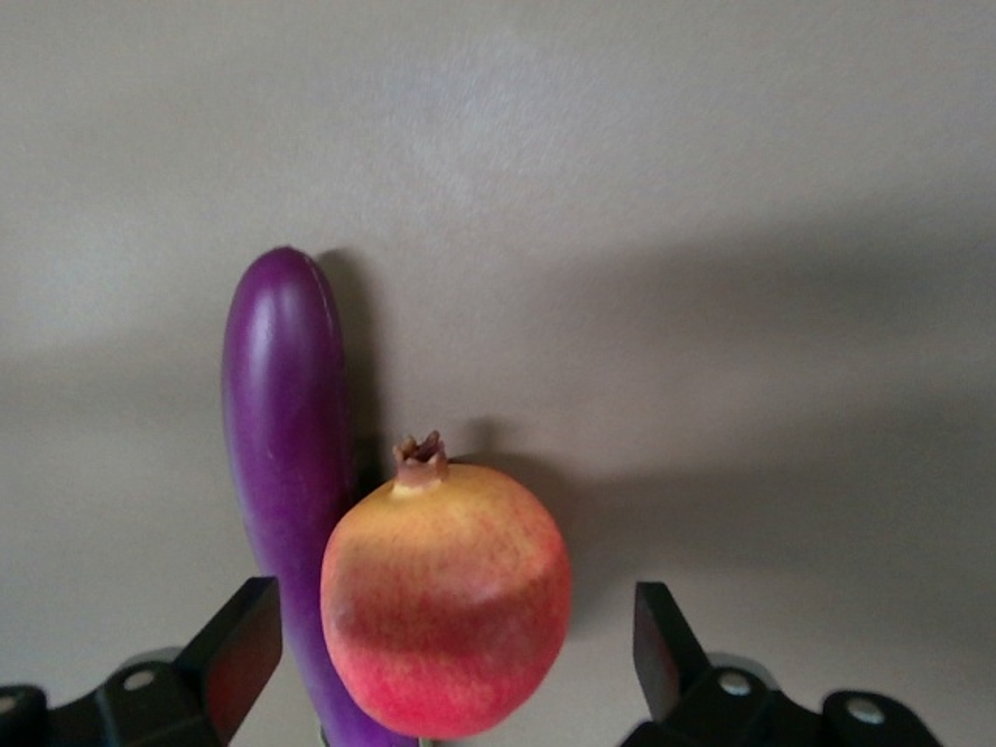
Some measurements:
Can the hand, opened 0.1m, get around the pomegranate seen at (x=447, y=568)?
yes
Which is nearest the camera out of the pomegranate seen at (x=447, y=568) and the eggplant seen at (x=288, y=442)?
It's the pomegranate.
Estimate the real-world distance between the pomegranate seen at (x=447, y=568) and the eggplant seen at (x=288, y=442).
That's roughly 6.8cm.
